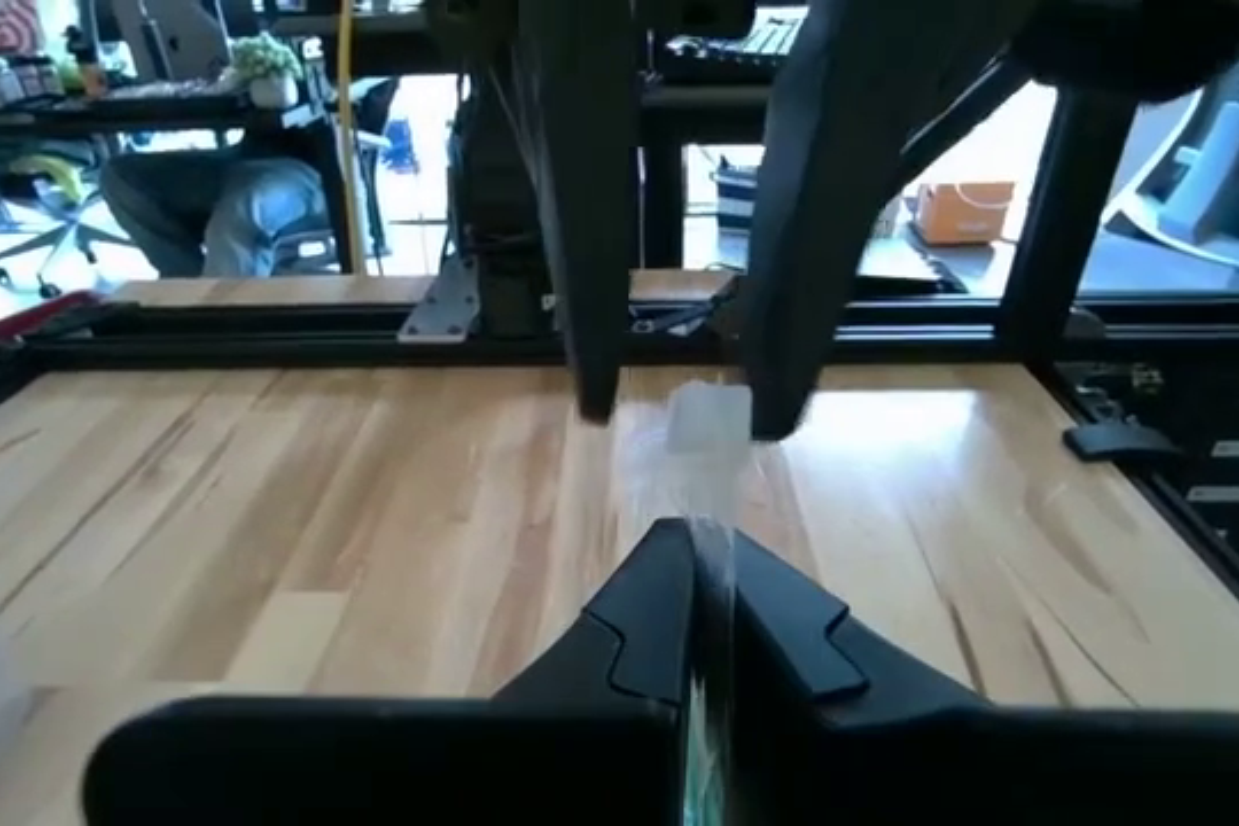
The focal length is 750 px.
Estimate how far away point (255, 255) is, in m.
2.085
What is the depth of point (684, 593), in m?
0.078
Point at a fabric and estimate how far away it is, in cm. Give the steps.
Position in the image: (207, 207)
Endpoints: (113, 212), (324, 212)
Apparent size = 324 - 113 = 211 px
True size ≈ 65.3 cm
Depth = focal length · true size / apparent size = 750 · 65.3 / 211 = 232.1 cm
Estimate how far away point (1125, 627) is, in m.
0.322
